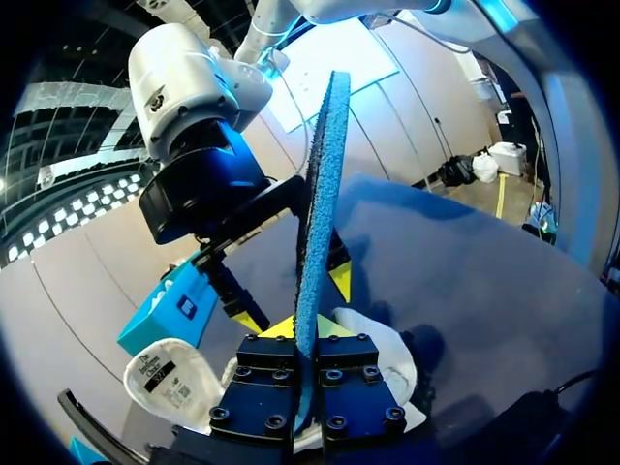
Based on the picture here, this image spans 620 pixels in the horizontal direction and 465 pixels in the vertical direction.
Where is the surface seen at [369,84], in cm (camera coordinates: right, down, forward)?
(44.2, -109.9, 112.7)

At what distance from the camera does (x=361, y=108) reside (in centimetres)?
168.9

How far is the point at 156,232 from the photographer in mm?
87

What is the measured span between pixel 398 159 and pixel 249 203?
7.083 ft

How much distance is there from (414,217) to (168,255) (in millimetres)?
2616

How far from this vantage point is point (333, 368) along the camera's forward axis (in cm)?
6.9

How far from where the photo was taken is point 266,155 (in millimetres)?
2050

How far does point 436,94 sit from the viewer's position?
58.43 inches

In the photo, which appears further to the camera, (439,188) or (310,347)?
(439,188)

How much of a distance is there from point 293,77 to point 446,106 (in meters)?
1.674

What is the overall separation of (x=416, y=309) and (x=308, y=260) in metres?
0.199

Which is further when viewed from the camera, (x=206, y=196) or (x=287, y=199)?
(x=287, y=199)

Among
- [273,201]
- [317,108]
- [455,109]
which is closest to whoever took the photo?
[273,201]

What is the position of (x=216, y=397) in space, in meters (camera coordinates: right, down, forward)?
(-0.076, 0.133, 0.118)

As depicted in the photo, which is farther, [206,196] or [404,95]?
[404,95]

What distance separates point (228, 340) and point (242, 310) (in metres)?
0.251

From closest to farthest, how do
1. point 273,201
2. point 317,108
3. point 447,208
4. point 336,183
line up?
point 336,183, point 273,201, point 447,208, point 317,108

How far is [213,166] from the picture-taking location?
9.5cm

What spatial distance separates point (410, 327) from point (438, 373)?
0.068 metres

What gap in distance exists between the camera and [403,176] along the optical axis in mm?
1974

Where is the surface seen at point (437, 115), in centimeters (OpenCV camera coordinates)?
(140.1, -131.8, 160.4)

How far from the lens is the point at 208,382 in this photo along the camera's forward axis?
0.122 meters

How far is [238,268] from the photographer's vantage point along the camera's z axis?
69.4cm
